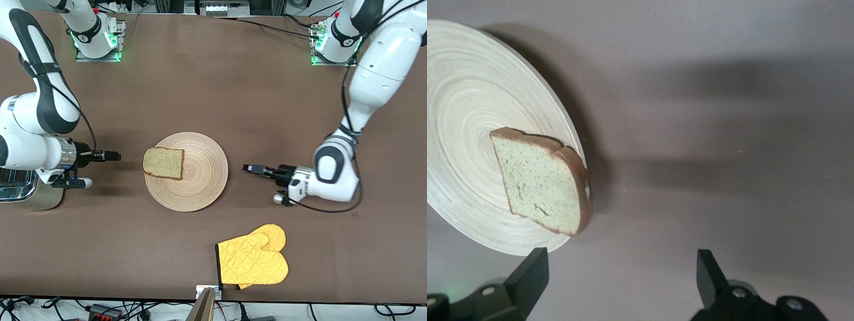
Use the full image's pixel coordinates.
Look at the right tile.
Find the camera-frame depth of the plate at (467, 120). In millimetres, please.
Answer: approx. 330 mm
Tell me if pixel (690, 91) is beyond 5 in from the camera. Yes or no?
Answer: yes
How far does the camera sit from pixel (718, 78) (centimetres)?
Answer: approx. 23.3 cm
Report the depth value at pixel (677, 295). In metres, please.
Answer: approx. 0.359 m
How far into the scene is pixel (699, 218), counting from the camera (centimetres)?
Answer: approx. 29.8 cm
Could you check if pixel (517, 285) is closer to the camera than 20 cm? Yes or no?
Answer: yes
